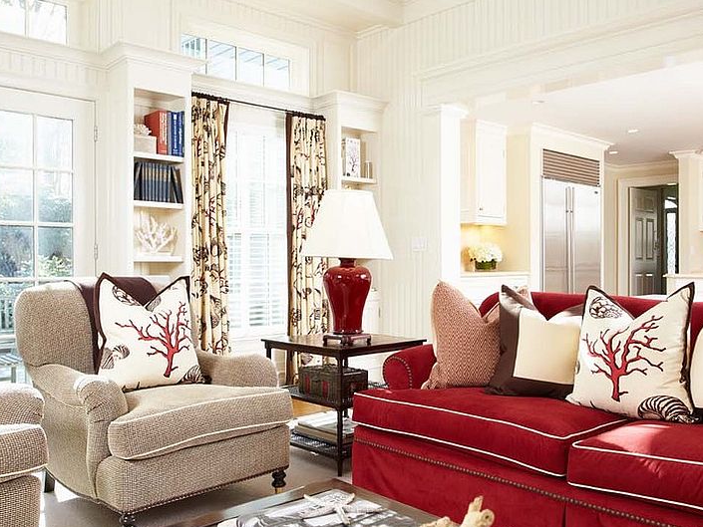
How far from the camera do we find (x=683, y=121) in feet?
23.9

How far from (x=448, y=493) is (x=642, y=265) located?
8906mm

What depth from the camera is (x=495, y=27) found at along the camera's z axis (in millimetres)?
4930

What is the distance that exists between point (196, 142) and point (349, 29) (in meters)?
1.84

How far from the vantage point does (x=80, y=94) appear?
4.48m

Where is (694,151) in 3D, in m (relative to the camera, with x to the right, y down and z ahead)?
(4.28, -1.39, 8.81)

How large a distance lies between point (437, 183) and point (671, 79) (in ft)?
6.98

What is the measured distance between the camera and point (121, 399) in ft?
8.77

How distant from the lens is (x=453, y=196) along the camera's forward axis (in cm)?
555

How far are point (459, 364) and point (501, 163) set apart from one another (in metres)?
4.85

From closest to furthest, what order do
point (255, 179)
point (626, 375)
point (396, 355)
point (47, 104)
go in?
point (626, 375) < point (396, 355) < point (47, 104) < point (255, 179)

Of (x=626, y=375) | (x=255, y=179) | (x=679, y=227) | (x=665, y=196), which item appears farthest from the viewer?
(x=665, y=196)

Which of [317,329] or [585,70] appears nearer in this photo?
[585,70]

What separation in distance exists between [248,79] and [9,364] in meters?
2.65

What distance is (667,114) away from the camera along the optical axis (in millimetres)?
6967

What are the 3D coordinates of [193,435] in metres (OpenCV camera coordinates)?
(-0.60, 0.66, 2.71)

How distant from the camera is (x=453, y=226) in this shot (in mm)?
5550

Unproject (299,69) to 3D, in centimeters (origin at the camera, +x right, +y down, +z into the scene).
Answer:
(-42, -157, 575)

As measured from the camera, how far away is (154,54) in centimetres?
443

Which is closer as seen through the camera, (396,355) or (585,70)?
(396,355)

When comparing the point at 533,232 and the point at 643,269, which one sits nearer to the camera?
the point at 533,232

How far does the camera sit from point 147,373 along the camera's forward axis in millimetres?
3066

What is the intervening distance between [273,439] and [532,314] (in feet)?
3.98
